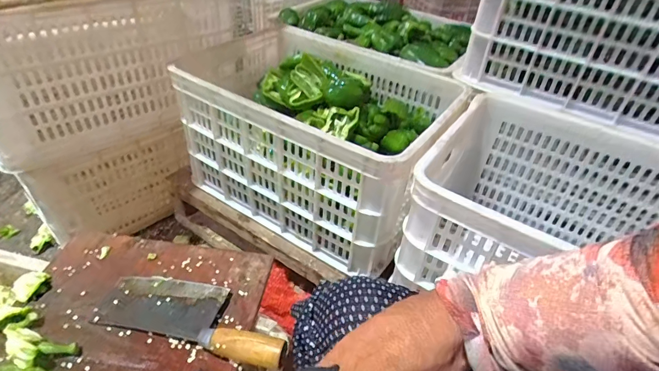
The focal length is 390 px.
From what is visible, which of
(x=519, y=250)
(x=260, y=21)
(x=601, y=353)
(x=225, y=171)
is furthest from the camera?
(x=260, y=21)

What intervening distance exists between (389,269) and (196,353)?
0.410 metres

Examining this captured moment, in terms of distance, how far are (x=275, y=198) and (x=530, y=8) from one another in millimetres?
576

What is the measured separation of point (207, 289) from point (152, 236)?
0.618 meters

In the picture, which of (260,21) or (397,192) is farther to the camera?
(260,21)

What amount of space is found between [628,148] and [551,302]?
595 mm

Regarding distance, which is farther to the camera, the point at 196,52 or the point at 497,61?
the point at 196,52

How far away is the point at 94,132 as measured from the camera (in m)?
0.819

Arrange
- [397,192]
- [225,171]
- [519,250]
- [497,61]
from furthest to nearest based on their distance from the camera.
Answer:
[225,171] → [497,61] → [397,192] → [519,250]

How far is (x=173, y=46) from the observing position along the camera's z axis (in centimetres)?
83.8

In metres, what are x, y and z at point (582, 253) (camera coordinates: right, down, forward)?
(0.164, 0.044, 0.252)

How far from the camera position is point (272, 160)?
724 mm

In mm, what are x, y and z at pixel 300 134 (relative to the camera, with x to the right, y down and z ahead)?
(-46, -83, 626)

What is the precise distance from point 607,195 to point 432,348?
2.137 feet

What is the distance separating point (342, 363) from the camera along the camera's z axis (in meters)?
0.258

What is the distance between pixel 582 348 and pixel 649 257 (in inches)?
2.55

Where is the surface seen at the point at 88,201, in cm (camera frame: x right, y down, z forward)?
(-54.9, 3.7, 88.8)

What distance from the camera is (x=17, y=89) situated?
68.5 cm

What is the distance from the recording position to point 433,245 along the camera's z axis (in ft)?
1.883

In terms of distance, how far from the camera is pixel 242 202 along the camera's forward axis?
34.02 inches

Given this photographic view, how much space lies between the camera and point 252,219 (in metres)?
0.858

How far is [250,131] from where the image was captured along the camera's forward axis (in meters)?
0.712

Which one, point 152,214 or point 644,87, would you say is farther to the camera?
point 152,214
